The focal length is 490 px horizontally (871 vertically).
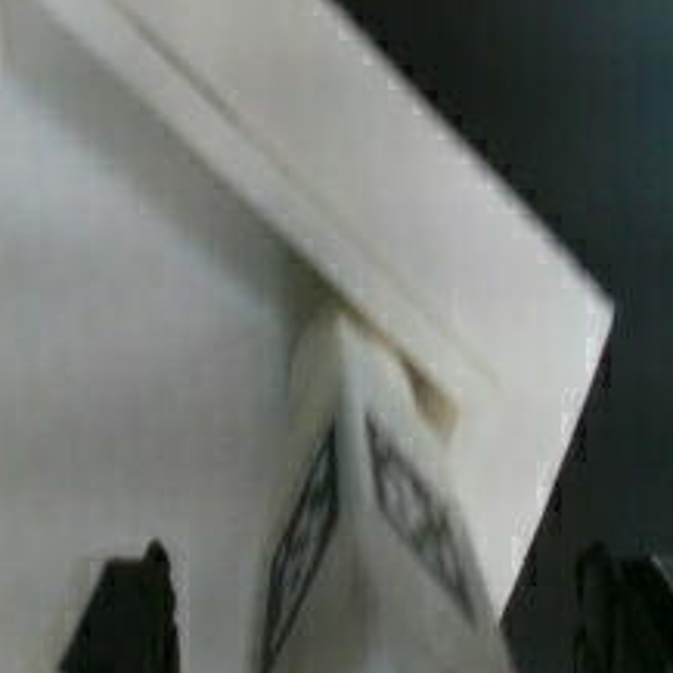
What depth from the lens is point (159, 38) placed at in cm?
9.9

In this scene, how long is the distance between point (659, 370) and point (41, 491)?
0.183 m

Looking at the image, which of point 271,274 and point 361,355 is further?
point 271,274

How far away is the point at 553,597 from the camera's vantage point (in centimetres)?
15.9

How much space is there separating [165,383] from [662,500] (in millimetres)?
155

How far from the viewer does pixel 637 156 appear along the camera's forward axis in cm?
13.7

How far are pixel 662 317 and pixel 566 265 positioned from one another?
0.056 m

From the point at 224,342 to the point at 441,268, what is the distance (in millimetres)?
62

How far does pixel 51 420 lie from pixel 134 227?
4.0cm

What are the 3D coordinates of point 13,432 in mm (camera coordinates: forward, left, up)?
(137, 89, -15)

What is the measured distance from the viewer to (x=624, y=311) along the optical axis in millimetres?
144

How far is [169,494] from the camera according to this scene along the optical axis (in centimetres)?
14.4

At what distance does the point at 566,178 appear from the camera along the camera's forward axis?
0.137 meters

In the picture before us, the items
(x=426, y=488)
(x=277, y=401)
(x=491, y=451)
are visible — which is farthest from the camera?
(x=277, y=401)

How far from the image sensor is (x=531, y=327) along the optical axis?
114 millimetres

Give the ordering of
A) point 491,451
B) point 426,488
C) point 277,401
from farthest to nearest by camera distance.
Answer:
point 277,401 → point 491,451 → point 426,488

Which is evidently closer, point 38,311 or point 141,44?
point 141,44

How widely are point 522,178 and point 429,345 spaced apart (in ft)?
0.151

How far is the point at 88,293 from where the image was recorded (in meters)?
0.132

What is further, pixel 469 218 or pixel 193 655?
pixel 193 655

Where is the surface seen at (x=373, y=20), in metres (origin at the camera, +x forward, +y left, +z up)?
(0.127, -0.010, 0.046)

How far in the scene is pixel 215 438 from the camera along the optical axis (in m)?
0.142

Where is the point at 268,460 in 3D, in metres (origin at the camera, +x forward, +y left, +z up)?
(0.144, 0.020, -0.020)
